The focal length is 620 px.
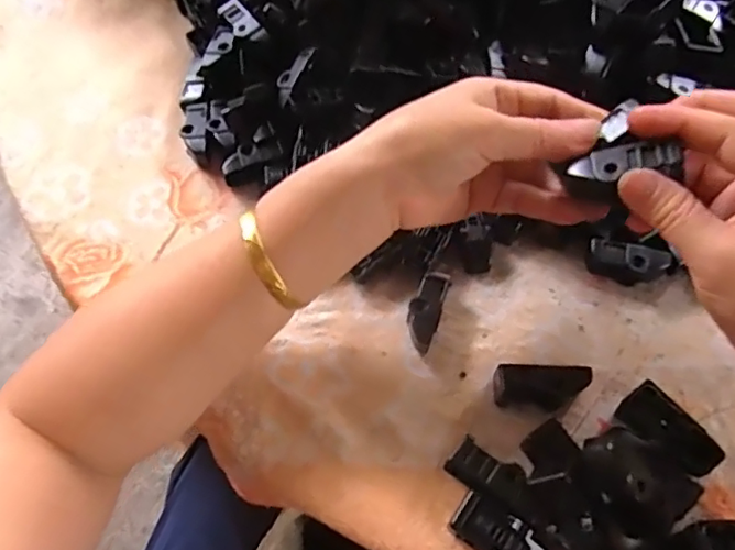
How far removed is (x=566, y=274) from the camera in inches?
14.61

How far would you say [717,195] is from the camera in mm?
282

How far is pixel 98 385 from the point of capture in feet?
0.943

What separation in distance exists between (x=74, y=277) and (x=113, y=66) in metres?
0.178

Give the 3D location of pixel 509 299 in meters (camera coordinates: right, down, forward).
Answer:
(0.084, 0.015, 0.364)

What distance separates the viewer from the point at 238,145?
396mm

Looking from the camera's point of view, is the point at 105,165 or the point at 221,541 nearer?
the point at 105,165

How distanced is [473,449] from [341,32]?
0.264 m

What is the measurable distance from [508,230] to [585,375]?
102 mm

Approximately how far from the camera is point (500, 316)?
35.8cm

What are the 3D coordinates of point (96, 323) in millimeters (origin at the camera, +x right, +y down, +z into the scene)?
(-131, 24, 297)

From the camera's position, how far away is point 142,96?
0.442 metres

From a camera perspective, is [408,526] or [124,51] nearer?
[408,526]

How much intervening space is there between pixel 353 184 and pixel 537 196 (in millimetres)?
92

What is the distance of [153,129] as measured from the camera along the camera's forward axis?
42.6cm

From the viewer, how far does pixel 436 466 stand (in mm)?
318

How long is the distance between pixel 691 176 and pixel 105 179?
34.6cm

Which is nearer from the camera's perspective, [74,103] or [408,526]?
[408,526]

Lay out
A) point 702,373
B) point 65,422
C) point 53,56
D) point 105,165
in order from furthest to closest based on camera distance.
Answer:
point 53,56 > point 105,165 > point 702,373 > point 65,422

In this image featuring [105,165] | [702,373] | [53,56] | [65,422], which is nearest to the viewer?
[65,422]

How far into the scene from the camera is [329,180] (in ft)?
0.917

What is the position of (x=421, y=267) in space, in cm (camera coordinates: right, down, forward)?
(3.2, -0.4, 36.2)

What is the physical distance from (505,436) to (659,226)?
13.6cm
